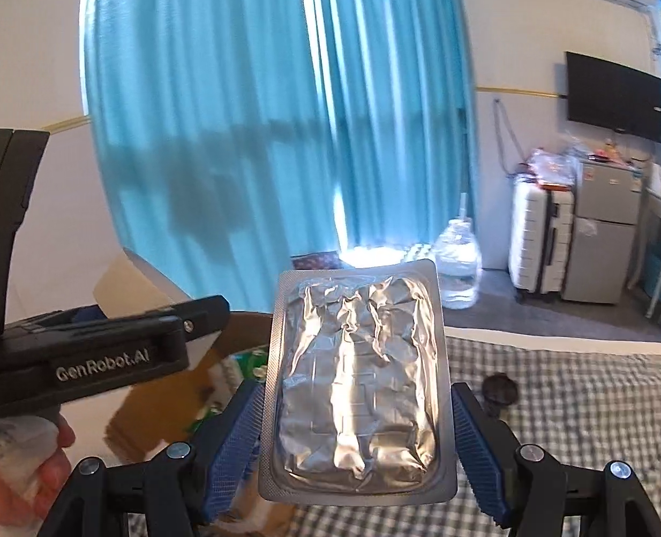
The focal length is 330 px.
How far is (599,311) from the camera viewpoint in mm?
1354

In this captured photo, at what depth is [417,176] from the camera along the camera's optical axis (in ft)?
6.48

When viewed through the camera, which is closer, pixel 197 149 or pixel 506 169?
pixel 197 149

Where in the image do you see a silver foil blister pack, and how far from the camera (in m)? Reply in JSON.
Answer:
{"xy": [356, 395], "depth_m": 0.099}

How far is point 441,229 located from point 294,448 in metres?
2.11

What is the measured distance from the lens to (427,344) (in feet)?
0.35

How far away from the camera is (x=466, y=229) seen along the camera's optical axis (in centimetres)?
149.5

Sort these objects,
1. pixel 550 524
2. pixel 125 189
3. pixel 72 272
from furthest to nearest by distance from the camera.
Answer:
pixel 125 189
pixel 72 272
pixel 550 524

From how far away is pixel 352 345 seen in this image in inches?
4.29

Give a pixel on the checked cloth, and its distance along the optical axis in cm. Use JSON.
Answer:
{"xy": [597, 449], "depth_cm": 28.0}

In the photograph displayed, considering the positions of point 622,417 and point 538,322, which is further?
point 538,322

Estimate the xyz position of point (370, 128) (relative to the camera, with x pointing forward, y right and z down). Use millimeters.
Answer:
(1955, 241, -891)

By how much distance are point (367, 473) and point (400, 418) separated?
2.0cm

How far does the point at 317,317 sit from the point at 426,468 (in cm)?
6.4

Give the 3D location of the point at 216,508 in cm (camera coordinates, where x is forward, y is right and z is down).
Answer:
(6.0, -2.9, 5.6)

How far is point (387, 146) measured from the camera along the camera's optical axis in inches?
77.09

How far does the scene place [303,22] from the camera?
157.9 centimetres

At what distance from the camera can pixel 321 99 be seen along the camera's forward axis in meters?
1.86

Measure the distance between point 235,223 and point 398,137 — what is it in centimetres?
120.2
